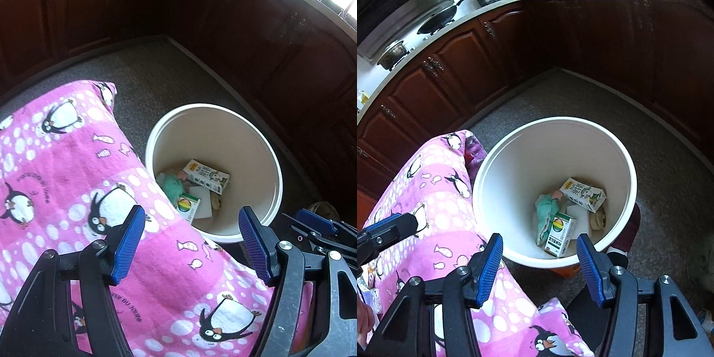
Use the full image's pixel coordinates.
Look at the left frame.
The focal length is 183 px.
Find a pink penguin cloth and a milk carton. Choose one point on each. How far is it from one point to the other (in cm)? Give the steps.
Pink penguin cloth: at (61, 164), depth ≈ 15.5 cm
Milk carton: at (207, 175), depth ≈ 48.2 cm
Difference across the image ≈ 17.7 cm
Depth difference = 48.2 - 15.5 = 32.7 cm
Straight-line distance = √(difference across the image² + depth difference²) = √(17.7² + 32.7²) = 37.2 cm
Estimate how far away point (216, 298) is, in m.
0.133
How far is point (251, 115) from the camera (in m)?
1.044
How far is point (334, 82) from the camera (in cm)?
55.3
